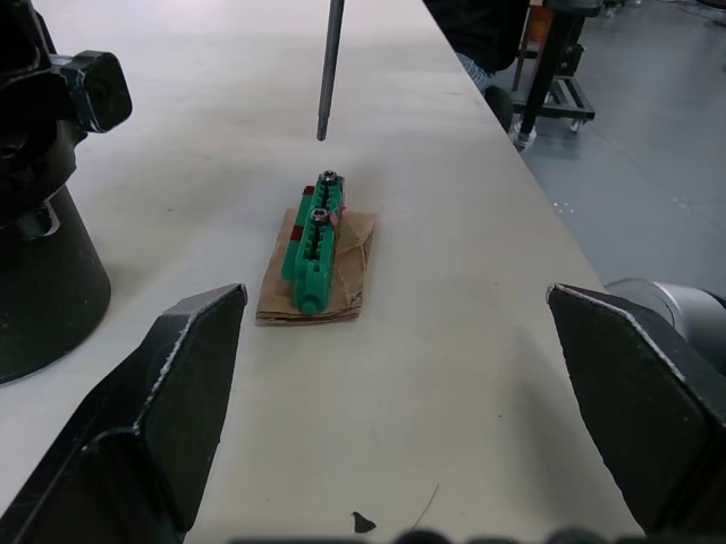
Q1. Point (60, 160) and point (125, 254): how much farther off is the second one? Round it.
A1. by 2 inches

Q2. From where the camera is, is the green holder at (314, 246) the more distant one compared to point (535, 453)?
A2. Yep.

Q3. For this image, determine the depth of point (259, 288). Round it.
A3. Depth: 5 inches.

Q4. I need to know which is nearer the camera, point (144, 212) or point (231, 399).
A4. It's point (231, 399).

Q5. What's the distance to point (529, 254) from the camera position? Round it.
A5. 5 inches or so.

